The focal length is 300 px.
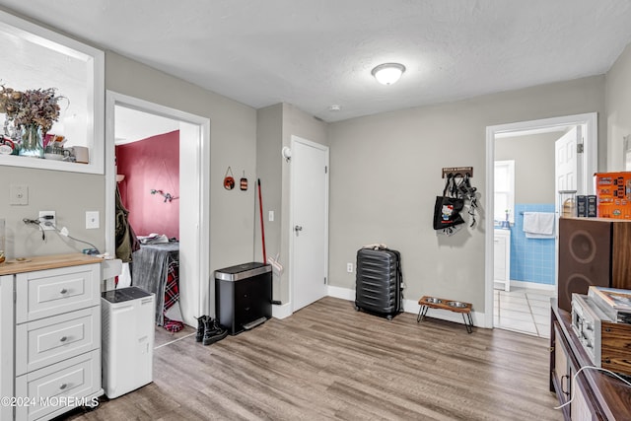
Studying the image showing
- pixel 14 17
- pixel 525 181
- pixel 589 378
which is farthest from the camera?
pixel 525 181

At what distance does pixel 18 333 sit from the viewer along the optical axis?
1632mm

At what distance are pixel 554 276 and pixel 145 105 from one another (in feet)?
18.8

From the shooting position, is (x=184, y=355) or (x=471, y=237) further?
(x=471, y=237)

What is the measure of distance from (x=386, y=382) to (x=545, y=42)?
2738 mm

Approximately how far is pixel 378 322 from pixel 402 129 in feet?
7.58

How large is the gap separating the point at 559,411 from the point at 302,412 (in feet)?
5.29

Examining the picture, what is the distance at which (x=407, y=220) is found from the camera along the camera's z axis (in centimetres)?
370

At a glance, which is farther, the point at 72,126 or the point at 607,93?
the point at 72,126

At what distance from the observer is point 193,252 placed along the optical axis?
3.12 meters

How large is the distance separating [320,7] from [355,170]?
2425 mm

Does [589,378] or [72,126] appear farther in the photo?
[72,126]

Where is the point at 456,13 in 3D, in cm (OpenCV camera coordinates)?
(88, -123, 187)

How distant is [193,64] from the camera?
101 inches

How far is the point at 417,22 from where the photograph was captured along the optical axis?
6.43 ft

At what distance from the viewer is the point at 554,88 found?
2887 millimetres

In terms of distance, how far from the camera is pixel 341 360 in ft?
8.34

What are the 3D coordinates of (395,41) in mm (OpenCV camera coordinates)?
(585, -1227, 2191)

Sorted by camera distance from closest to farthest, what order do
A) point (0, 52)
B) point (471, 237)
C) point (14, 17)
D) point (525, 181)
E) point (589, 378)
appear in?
point (589, 378) < point (14, 17) < point (0, 52) < point (471, 237) < point (525, 181)

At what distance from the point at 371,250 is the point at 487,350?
1.49 metres

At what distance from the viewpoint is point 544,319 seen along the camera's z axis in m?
3.47

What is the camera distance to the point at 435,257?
138 inches

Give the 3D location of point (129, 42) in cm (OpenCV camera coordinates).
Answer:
(-137, -123, 222)
